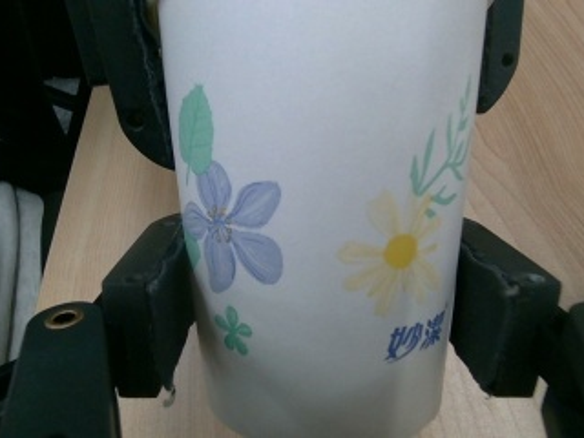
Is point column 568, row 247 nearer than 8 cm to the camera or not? no
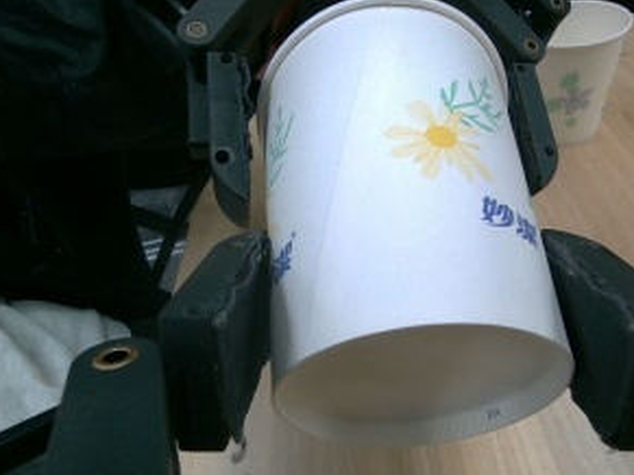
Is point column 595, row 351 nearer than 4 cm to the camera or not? no
